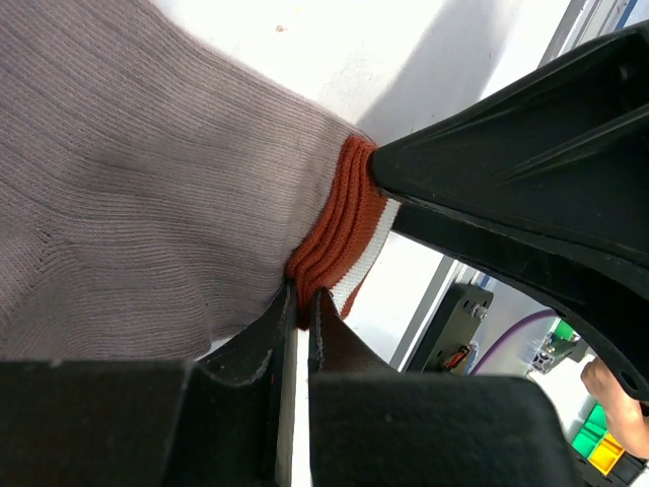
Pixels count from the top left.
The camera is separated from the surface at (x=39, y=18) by 0.070 metres.
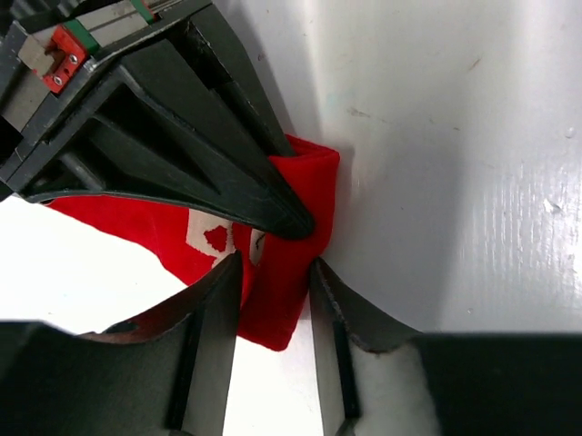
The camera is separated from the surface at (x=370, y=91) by 0.128 metres.
